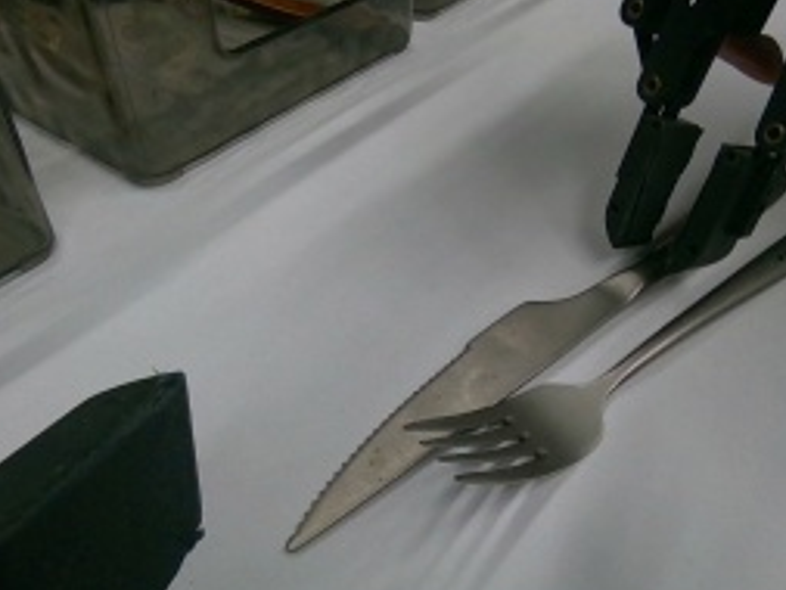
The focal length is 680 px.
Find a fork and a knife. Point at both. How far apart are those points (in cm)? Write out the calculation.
Fork: pixel (532, 436), depth ~ 17.0 cm
Knife: pixel (526, 340), depth ~ 19.2 cm
Gap across the image ~ 2.5 cm
Depth gap = 19.2 - 17.0 = 2.2 cm
Straight-line distance = sqrt(gap across the image**2 + depth gap**2) = sqrt(2.5**2 + 2.2**2) = 3.3 cm
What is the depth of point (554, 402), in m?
0.179
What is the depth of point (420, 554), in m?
0.149
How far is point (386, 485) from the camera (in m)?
0.158
